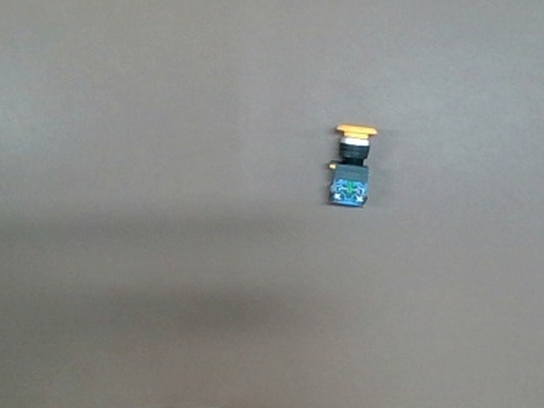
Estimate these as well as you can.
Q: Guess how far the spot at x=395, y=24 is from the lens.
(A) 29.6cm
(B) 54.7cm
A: (B)
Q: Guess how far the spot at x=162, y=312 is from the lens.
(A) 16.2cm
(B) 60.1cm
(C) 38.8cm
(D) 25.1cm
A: (B)
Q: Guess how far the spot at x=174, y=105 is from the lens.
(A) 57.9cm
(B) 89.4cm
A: (A)
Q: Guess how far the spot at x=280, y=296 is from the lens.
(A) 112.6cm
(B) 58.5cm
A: (B)
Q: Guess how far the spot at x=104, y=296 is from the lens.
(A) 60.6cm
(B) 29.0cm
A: (A)
